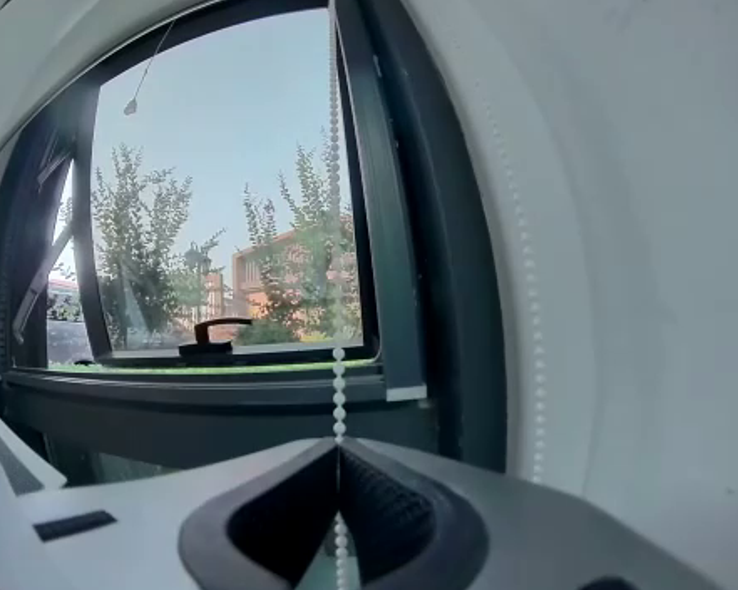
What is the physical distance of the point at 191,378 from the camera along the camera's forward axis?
0.19 meters

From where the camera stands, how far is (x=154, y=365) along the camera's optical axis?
16.07 inches

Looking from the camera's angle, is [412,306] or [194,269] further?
[194,269]

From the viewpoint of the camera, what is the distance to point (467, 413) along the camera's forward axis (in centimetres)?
15.1

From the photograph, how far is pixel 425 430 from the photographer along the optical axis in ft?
0.65

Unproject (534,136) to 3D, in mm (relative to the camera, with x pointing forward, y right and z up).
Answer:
(112, 88, 84)

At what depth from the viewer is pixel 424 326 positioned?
0.650 feet

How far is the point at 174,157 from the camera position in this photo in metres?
0.40

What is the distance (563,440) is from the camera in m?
0.10

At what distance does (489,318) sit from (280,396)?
0.16 metres

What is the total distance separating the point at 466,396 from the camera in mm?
153

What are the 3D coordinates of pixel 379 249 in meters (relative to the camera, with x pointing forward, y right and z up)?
(0.203, 0.008, 0.036)

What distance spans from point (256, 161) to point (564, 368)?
20.48 inches

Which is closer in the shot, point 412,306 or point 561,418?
point 561,418

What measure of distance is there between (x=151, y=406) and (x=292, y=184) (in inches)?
15.80

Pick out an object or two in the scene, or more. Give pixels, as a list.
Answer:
- window handle (201, 331)
- beads (340, 376)

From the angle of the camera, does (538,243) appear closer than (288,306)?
Yes

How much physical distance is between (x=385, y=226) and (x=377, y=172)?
0.05m
